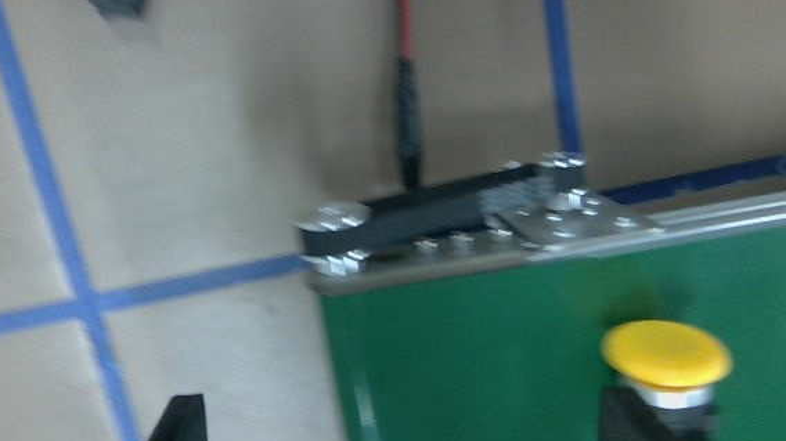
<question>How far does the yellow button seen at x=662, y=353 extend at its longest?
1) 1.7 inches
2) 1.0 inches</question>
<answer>1</answer>
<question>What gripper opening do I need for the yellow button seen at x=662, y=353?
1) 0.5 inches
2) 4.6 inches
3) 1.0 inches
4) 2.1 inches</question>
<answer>3</answer>
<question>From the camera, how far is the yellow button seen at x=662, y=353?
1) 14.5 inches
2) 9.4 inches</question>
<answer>2</answer>
